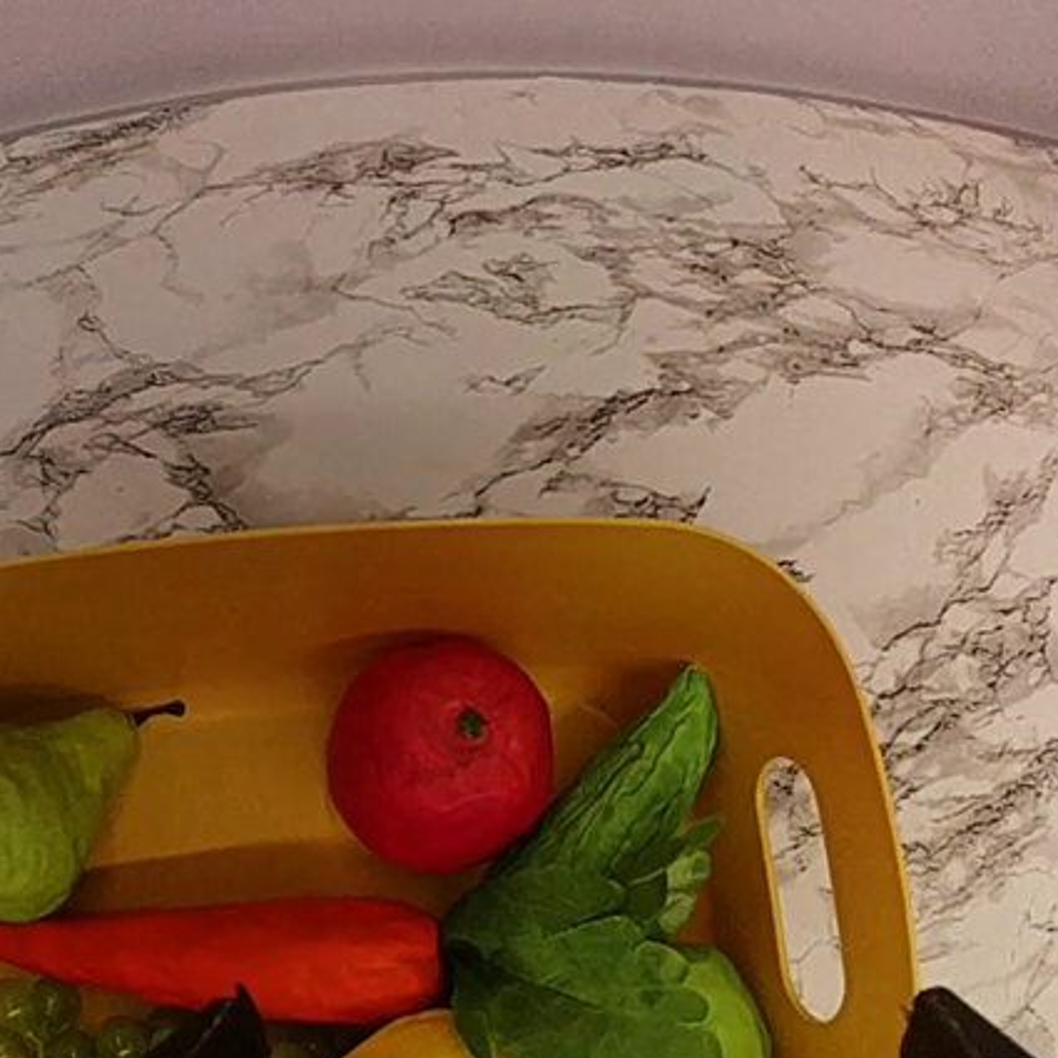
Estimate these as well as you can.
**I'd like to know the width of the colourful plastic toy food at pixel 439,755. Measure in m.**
0.068 m wide.

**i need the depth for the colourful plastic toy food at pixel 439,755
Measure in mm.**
Roughly 233 mm from the viewpoint.

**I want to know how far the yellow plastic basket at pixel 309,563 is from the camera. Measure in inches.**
Somewhere near 8.2 in.

